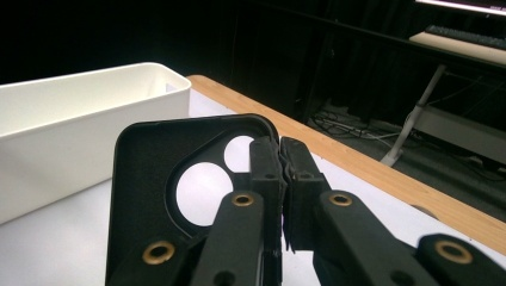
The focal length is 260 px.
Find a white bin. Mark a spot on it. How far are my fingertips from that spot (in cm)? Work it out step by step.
Where the fingertips would meet: pixel (272, 158), depth ≈ 11.2 cm
White bin: pixel (55, 124), depth ≈ 22.3 cm
Forward = object depth − fingertip depth = 22.3 − 11.2 = 11.1 cm
Right of the fingertips ≈ -18.0 cm
Down from the fingertips ≈ -2.2 cm
Total distance = √(forward² + right² + down²) = √(11.1² + (-18.0)² + (-2.2)²) = 21.3 cm
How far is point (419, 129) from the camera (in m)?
1.48
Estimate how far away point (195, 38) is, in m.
1.30
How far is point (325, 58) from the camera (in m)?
1.43
